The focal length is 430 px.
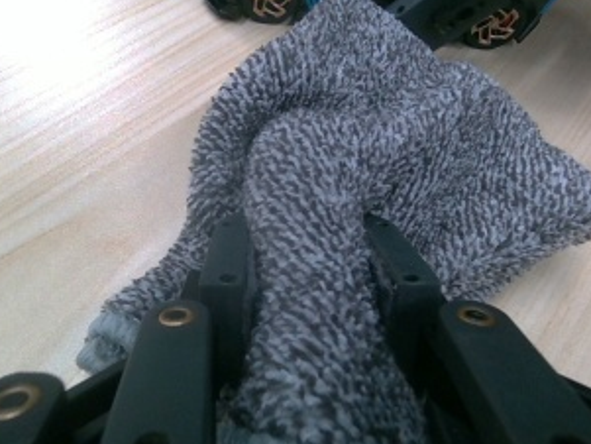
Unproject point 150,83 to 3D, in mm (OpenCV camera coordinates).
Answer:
(-52, -50, 149)

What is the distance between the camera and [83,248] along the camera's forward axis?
0.377 feet

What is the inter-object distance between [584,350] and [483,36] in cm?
12.4

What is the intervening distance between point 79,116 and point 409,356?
0.410 ft

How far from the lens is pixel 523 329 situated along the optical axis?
0.121m

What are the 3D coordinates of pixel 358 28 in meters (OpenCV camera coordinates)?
(0.017, -0.052, 0.116)

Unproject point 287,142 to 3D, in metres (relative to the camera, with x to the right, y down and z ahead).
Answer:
(-0.002, -0.018, 0.096)

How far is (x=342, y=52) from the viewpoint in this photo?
11.1cm

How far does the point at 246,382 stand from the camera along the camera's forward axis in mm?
69

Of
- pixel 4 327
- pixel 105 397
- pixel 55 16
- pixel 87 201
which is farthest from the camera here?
pixel 55 16

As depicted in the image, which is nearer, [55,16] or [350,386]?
[350,386]

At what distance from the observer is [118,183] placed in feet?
0.415

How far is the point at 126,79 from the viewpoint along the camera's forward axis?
5.82 inches

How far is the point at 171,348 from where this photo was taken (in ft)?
0.200

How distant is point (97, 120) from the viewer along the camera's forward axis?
137mm

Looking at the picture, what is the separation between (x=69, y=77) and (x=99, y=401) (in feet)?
0.410

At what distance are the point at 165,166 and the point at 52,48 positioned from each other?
0.070 meters

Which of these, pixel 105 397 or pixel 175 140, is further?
pixel 175 140

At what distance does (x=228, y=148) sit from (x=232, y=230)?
2.5 centimetres

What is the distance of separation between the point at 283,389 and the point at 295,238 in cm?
2.9

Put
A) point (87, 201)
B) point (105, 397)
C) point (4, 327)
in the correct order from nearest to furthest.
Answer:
point (105, 397)
point (4, 327)
point (87, 201)

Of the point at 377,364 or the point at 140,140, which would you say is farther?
the point at 140,140

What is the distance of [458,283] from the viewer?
0.103 meters
